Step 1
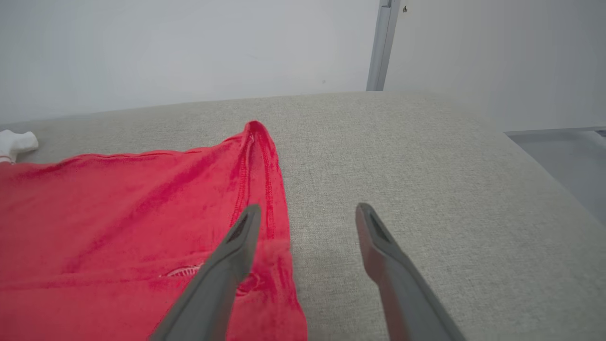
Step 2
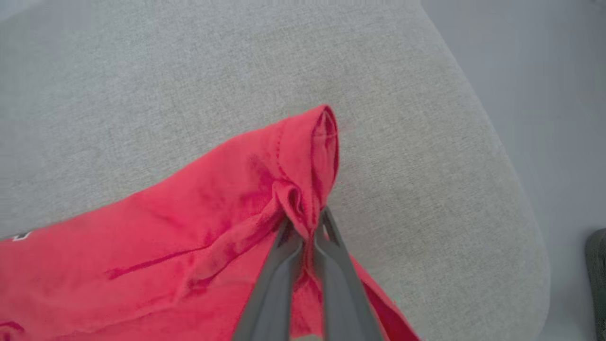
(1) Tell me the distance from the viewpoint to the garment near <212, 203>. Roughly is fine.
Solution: About 147 mm
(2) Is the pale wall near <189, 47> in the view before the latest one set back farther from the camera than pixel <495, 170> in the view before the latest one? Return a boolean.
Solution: True
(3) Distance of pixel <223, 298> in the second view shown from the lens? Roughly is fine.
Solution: About 143 mm
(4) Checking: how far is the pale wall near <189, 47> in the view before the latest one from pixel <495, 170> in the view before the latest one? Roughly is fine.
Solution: About 548 mm
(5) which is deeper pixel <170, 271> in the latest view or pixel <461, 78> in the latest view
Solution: Pixel <461, 78> in the latest view
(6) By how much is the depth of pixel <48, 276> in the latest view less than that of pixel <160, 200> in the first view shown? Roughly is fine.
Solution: 58 mm
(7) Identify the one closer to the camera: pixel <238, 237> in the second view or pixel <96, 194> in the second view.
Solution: Pixel <238, 237> in the second view
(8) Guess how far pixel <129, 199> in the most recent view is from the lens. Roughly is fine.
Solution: About 162 mm
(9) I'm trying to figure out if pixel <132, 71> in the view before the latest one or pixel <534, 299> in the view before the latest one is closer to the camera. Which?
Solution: Pixel <534, 299> in the view before the latest one
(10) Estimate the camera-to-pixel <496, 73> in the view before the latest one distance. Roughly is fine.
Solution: About 628 mm
